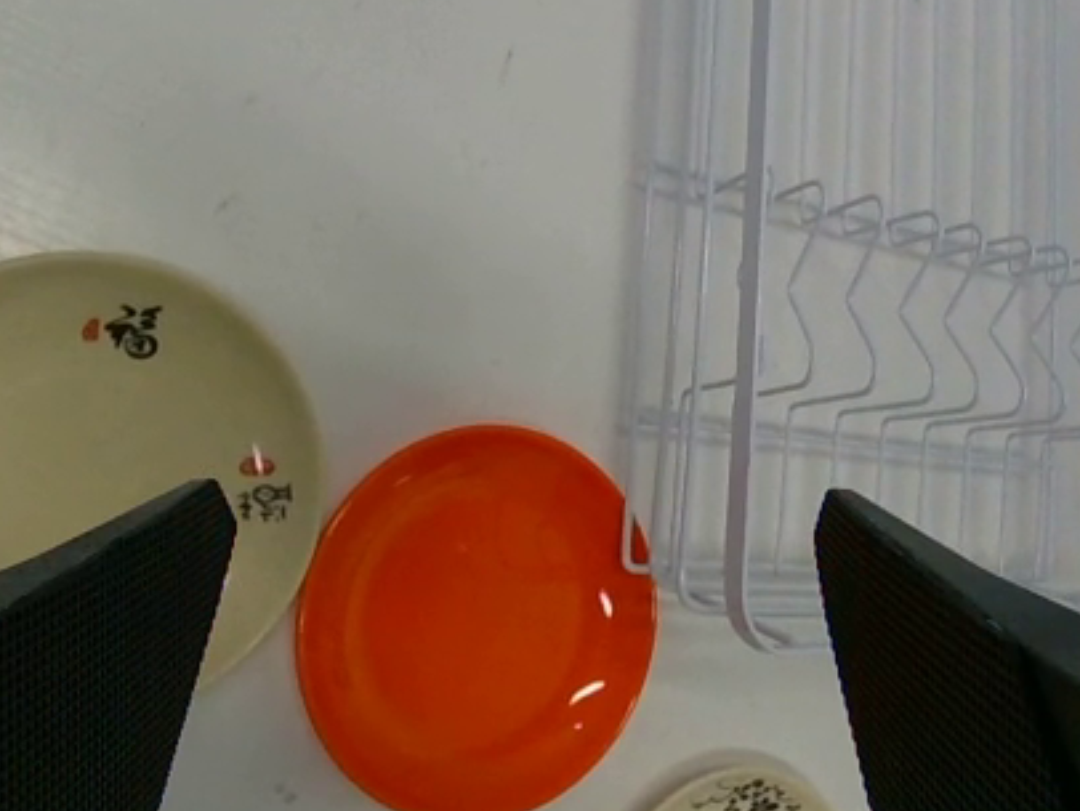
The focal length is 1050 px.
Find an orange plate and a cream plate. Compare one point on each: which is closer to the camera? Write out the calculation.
Orange plate: pixel (474, 628), depth ≈ 40.0 cm
Cream plate: pixel (38, 397), depth ≈ 33.3 cm
Depths: 33.3 < 40.0
Closer to the camera: cream plate
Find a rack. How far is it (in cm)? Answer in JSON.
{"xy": [919, 296], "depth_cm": 53.3}
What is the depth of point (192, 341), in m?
0.36
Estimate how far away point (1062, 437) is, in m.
0.57
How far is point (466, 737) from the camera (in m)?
0.40
